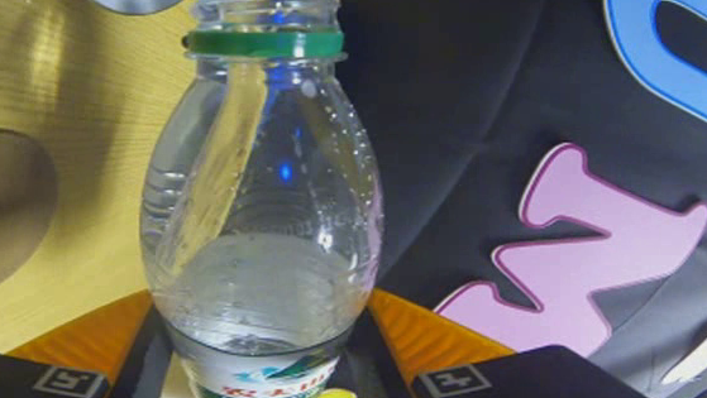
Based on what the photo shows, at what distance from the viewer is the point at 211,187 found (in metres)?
0.083

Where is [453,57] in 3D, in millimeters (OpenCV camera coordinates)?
(124, -177, 400)

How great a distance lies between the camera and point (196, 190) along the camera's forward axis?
8.4 cm

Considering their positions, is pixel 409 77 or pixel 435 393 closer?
pixel 435 393

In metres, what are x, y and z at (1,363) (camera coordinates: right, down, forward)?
(-0.082, 0.053, 0.054)

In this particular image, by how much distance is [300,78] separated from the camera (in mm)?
83

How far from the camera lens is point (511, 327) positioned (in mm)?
427

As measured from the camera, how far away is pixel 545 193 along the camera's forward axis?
0.403 meters

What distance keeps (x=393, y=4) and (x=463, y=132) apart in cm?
18.9

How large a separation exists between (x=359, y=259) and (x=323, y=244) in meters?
0.014

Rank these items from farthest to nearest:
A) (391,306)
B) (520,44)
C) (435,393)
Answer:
(520,44)
(391,306)
(435,393)

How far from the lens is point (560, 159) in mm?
394

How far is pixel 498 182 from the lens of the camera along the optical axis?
0.412 metres

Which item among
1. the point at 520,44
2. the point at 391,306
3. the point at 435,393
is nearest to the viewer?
the point at 435,393

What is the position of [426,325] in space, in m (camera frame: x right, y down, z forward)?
(0.027, 0.048, 0.120)

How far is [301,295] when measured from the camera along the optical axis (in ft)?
0.318

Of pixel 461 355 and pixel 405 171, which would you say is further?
pixel 405 171

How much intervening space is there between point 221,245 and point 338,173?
0.034 m

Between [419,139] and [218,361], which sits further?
[419,139]

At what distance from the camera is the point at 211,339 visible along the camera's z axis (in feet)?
0.318

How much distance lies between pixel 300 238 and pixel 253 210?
14mm

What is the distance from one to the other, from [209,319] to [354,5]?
1.433 ft

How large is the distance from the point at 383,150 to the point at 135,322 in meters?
0.355
